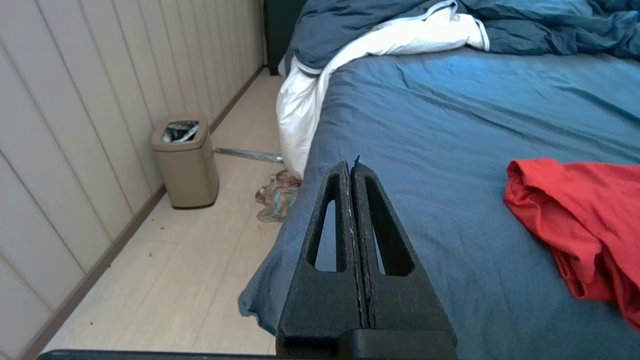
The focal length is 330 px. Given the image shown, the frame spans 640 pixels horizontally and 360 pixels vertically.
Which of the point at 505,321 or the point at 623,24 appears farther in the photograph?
the point at 623,24

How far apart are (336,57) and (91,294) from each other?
43.85 inches

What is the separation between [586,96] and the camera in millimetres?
766

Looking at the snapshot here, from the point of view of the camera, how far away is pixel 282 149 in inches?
46.07

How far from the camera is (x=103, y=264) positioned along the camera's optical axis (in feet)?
3.800

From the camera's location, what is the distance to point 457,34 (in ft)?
3.336

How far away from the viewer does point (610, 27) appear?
1036 mm

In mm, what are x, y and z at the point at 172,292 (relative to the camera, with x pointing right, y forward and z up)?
(-493, 1102, -361)

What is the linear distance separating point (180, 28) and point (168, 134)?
0.478 metres

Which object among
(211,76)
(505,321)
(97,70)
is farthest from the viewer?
(211,76)

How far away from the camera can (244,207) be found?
1374mm

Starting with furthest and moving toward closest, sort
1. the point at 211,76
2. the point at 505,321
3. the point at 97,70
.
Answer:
1. the point at 211,76
2. the point at 97,70
3. the point at 505,321

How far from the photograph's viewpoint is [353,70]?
2.852 feet

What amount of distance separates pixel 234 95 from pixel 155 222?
97.6cm

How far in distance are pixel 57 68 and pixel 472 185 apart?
1077 mm

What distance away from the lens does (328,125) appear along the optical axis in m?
0.665

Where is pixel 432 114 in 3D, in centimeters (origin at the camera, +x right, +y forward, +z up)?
(23.4, 66.9, 14.4)

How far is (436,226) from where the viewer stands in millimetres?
435

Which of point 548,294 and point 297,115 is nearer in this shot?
point 548,294

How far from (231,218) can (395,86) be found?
855mm

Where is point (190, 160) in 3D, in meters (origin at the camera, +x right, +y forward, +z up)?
(-0.476, 1.219, 0.093)

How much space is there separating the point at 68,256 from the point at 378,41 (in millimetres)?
1164

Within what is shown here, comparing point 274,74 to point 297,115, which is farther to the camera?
point 274,74
